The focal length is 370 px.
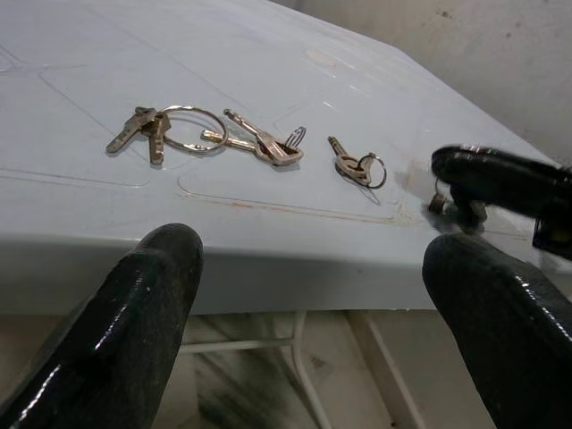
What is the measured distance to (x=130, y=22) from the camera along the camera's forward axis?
0.356 metres

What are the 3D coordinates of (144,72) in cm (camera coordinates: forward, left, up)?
(26.9, 11.1, 10.3)

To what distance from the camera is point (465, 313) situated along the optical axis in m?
0.082

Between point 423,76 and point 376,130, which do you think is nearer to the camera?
point 376,130

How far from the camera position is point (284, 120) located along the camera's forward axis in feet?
0.954

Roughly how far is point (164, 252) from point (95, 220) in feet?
0.251

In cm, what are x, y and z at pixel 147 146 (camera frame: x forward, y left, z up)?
(19.3, 7.8, 3.5)

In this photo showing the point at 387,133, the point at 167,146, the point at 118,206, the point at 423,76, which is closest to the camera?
the point at 118,206

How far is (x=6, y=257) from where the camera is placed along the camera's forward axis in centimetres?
12.3

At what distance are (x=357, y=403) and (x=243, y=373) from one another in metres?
0.305

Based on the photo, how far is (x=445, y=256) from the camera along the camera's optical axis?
9.3 cm

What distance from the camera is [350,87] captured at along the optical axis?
45.8 cm

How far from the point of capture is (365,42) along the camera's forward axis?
33.25 inches

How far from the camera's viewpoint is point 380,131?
1.166ft

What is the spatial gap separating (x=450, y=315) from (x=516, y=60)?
97.4 cm

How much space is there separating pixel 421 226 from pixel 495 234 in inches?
2.15

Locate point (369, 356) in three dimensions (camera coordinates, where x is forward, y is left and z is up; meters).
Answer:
(1.039, -0.215, -0.410)

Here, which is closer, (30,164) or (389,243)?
(30,164)

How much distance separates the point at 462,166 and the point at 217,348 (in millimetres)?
812

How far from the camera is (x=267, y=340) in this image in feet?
3.092

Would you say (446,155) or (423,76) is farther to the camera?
(423,76)

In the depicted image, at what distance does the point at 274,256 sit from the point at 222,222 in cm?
2.9

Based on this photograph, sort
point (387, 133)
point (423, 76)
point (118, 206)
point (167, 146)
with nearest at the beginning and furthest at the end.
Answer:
point (118, 206), point (167, 146), point (387, 133), point (423, 76)
